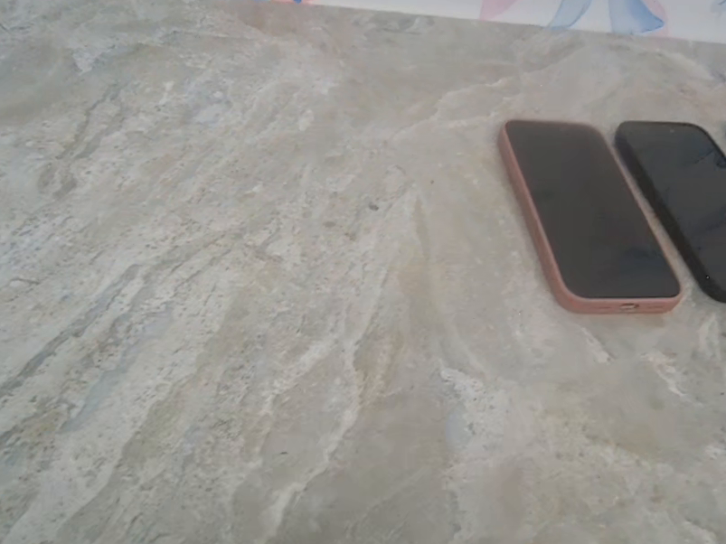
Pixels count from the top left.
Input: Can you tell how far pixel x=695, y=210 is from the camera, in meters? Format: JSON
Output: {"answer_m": 0.359}
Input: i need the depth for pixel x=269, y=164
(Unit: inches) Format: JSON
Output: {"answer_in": 14.1}
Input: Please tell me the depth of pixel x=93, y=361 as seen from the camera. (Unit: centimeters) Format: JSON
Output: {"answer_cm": 26.2}
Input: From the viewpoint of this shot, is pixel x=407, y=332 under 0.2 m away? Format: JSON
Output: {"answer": false}
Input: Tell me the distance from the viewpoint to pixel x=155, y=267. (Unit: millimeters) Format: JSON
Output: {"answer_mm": 299}
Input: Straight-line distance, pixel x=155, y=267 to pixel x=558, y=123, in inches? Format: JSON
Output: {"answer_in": 10.5}
